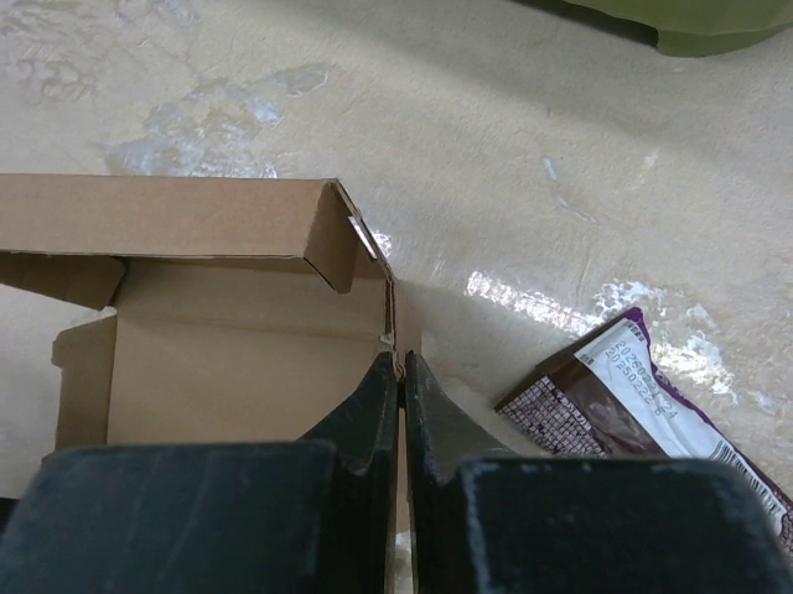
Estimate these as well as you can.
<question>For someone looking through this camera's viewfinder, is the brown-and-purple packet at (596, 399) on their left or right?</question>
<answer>Right</answer>
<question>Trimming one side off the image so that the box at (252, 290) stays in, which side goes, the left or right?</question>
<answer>Right</answer>
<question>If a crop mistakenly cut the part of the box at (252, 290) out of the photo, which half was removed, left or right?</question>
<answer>Left</answer>
